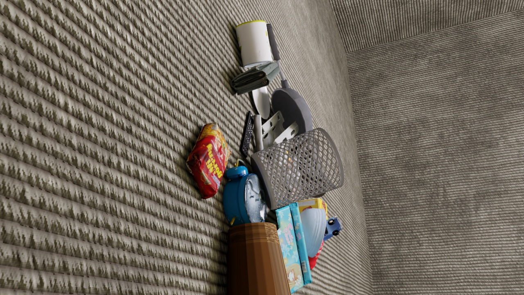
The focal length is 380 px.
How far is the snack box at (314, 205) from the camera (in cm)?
128.3
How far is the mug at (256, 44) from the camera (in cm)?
100.2
